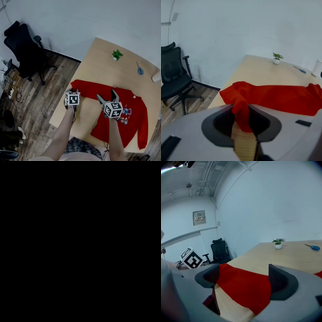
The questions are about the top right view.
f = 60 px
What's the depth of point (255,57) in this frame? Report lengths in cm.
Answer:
Looks like 54.8 cm.
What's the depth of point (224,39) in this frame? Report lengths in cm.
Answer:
Looks like 56.3 cm.
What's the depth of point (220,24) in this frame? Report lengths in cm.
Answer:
Looks like 46.1 cm.
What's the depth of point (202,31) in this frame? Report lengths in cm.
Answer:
Looks like 52.2 cm.
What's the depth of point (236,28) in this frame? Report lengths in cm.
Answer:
Looks like 47.5 cm.
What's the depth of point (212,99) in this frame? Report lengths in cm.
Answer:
Looks like 96.6 cm.
